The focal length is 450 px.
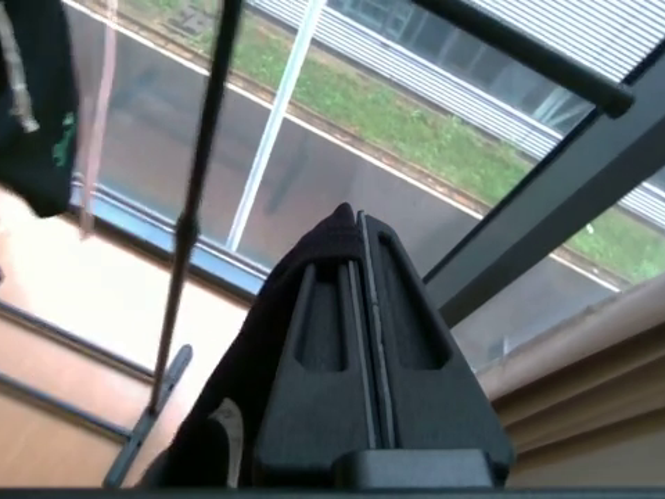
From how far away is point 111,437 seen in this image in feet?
3.674

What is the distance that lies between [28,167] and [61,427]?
76.7 centimetres

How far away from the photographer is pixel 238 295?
1.491 m

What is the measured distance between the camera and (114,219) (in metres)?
1.464

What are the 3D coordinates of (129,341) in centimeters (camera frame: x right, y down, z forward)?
(-58.7, 26.7, 127.3)

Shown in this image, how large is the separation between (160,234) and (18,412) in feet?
2.110

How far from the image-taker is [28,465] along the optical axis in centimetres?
103.1

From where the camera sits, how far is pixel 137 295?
4.451 ft

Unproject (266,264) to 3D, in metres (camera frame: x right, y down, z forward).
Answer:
(-0.228, 0.051, 1.549)

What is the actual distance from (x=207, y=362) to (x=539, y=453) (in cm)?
92.8

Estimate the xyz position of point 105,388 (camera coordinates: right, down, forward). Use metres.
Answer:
(-0.609, 0.375, 1.178)

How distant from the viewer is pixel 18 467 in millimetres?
1021

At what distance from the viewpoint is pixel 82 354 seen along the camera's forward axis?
120.8 cm

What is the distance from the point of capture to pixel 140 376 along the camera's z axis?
122.9 centimetres

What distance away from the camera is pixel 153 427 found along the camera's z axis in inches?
45.38

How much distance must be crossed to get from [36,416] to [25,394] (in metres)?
0.066
